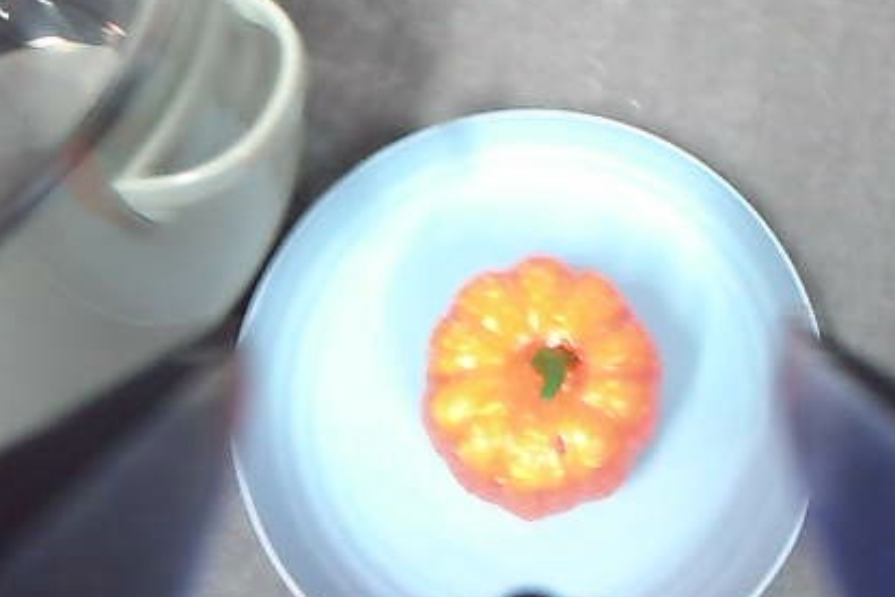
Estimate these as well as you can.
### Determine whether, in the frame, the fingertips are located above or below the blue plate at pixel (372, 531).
Above

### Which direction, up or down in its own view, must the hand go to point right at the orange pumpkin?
Down

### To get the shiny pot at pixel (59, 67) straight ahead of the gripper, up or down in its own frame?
Down

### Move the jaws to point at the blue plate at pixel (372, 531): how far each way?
Left 1.9 inches; down 6.4 inches

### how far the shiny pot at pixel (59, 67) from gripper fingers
13.1 inches

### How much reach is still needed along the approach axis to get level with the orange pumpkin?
5.2 inches

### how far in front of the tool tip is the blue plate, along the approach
5.7 inches

